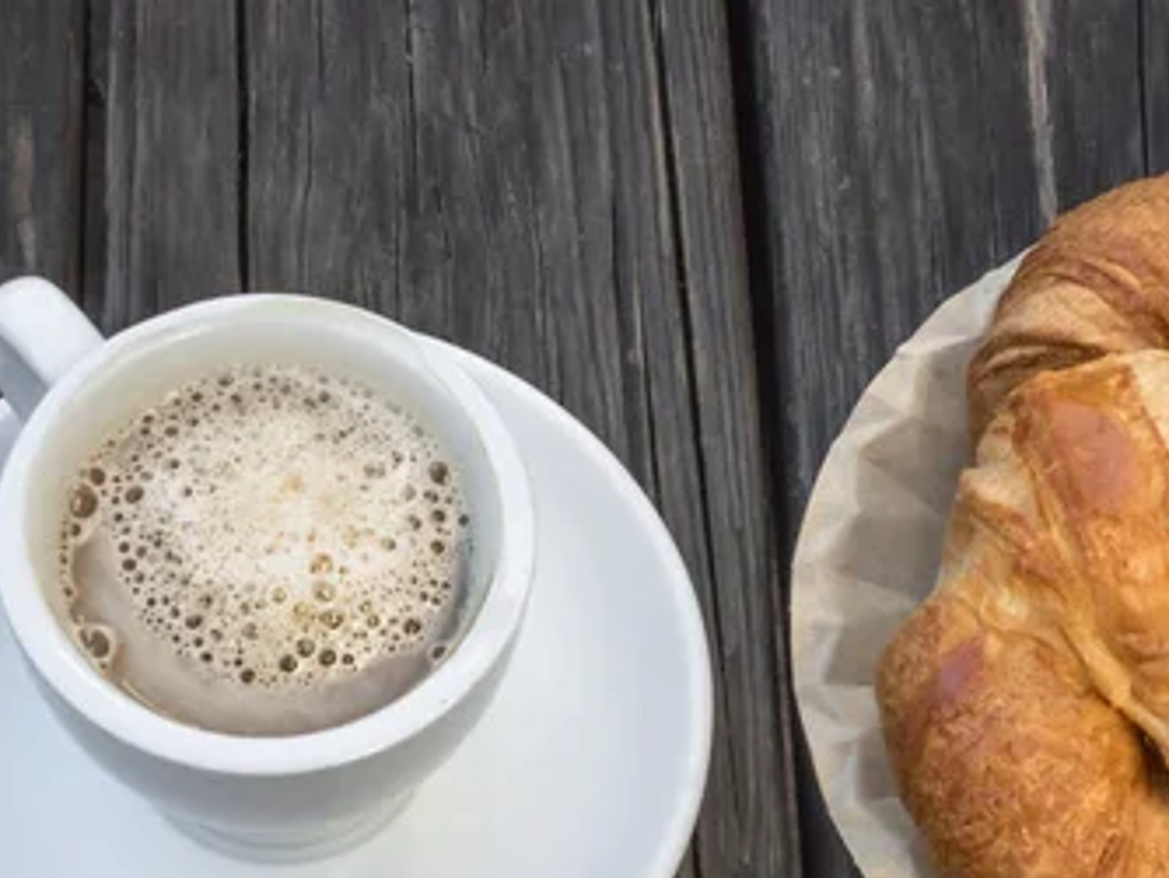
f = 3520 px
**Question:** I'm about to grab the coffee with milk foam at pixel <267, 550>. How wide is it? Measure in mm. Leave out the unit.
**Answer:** 68

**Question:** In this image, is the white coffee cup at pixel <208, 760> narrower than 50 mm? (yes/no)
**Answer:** No.

